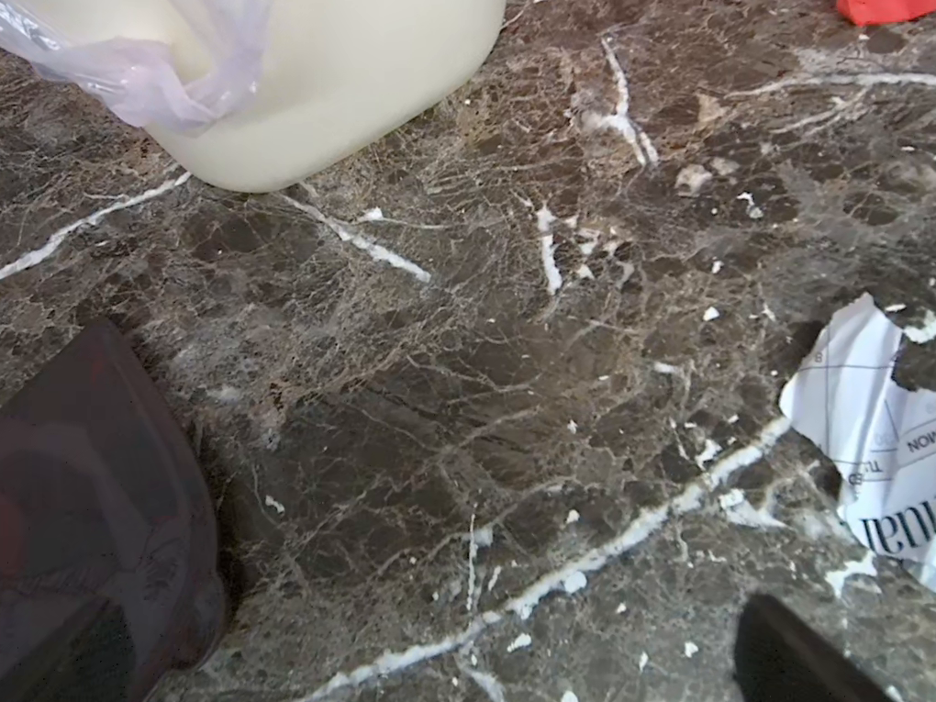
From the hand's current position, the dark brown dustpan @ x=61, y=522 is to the left.
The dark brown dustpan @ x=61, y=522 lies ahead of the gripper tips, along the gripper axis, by 0.130 m.
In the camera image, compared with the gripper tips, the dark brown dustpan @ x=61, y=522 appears higher.
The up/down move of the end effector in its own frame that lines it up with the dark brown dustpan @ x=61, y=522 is 0.116 m down.
